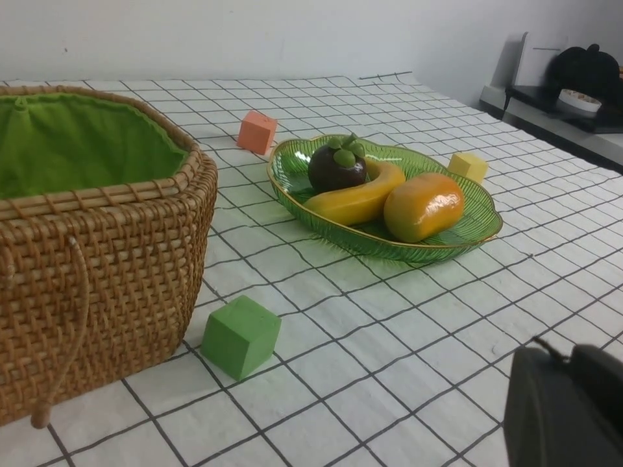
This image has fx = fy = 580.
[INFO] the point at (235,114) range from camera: 34 in.
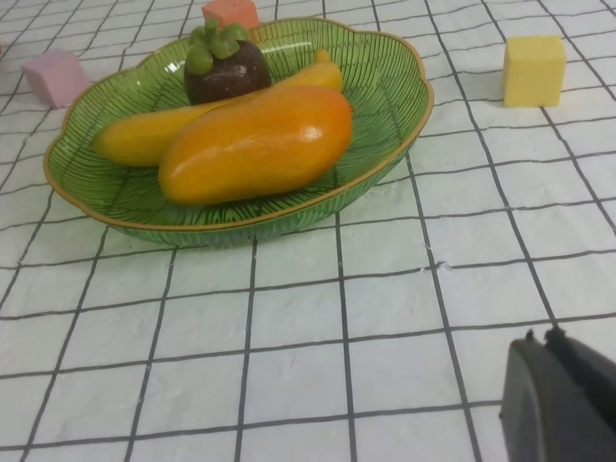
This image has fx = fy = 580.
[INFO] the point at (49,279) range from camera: 13 in.
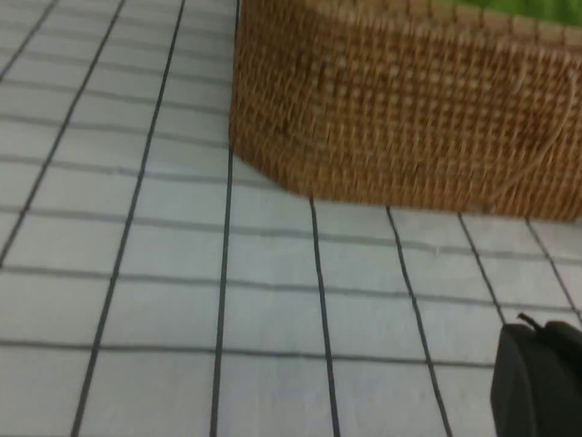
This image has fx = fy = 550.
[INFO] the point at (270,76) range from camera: 12 in.
